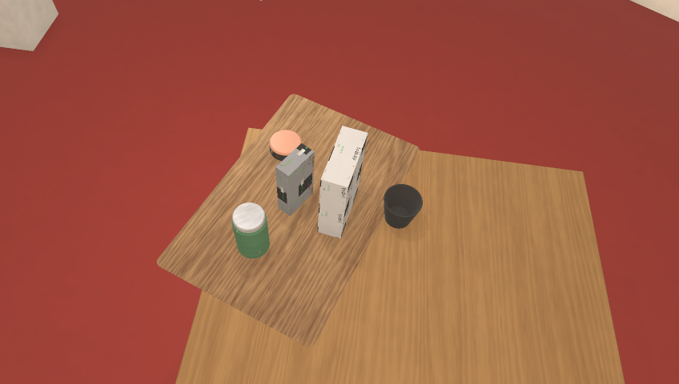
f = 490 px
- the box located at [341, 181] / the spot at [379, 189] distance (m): 0.3
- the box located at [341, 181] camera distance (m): 1.0
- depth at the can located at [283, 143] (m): 1.3
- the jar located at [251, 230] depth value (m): 1.0
